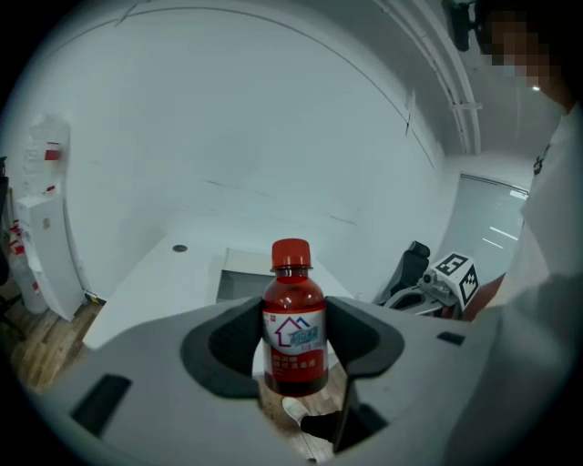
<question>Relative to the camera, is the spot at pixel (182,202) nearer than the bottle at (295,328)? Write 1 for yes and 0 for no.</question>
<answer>0</answer>
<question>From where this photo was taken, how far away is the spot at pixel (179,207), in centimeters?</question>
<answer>49.9cm</answer>
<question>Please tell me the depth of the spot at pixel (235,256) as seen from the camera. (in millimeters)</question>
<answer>454mm</answer>
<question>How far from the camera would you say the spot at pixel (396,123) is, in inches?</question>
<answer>29.8in</answer>
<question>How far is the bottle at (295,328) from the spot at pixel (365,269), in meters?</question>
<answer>1.345m</answer>
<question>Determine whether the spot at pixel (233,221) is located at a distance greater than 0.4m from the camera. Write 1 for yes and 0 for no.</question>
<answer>1</answer>
